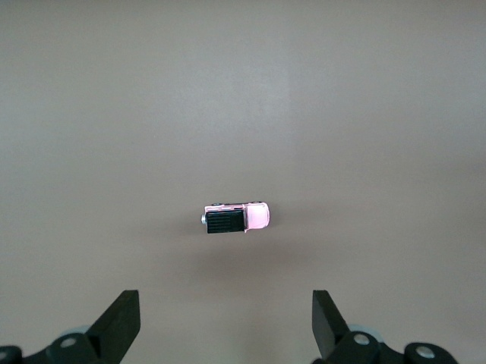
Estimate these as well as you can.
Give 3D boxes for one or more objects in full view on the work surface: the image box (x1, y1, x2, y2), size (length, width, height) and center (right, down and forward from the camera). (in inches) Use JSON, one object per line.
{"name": "pink toy car", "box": [201, 201, 270, 234], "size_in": [5.0, 2.1, 1.7], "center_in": [-0.5, 2.6, 22.8]}

